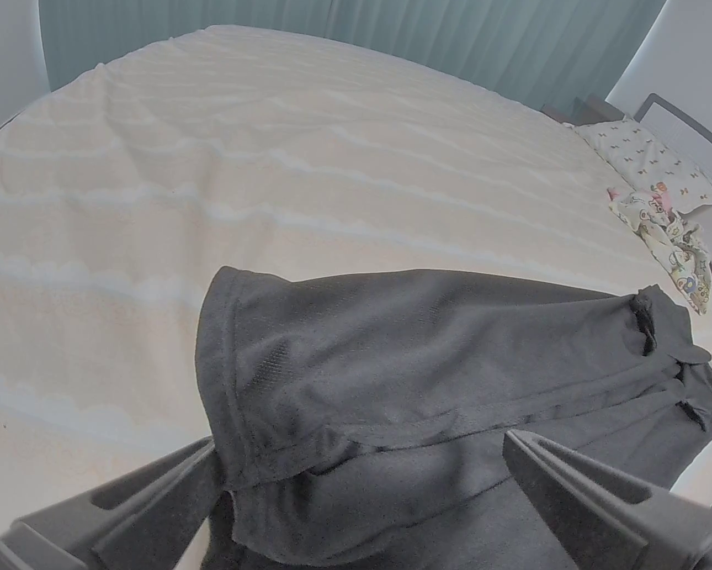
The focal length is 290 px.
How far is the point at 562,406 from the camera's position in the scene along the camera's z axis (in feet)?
0.476

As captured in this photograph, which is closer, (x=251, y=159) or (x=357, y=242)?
(x=357, y=242)

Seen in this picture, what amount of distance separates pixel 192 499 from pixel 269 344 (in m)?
0.077

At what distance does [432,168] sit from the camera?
1.056ft

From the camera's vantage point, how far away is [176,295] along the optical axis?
0.150 meters

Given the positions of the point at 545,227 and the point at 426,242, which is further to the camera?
the point at 545,227

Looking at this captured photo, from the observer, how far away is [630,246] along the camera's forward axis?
40.1cm

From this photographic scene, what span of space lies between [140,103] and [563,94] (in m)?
2.034

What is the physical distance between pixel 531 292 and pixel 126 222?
0.309 m

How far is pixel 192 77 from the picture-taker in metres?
0.385

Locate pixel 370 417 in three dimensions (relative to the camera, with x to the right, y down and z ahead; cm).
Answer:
(0.6, 5.9, 12.1)

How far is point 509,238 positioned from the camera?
27.4cm

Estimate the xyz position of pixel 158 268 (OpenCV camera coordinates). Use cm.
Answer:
(-12.0, -1.1, 15.6)

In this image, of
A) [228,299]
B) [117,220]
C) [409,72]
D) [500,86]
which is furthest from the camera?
[500,86]

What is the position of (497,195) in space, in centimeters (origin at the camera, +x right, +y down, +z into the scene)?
(17.6, -11.3, 32.8)

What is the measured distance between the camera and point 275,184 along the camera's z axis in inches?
9.12

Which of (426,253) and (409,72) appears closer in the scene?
(426,253)

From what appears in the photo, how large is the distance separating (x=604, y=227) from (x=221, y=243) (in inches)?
22.85

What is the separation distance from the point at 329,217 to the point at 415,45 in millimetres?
1474

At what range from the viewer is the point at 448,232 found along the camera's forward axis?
251mm

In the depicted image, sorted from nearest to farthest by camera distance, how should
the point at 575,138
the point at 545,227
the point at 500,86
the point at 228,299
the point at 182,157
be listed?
1. the point at 228,299
2. the point at 182,157
3. the point at 545,227
4. the point at 575,138
5. the point at 500,86

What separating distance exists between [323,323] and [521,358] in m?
0.123

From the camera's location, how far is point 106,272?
144 mm
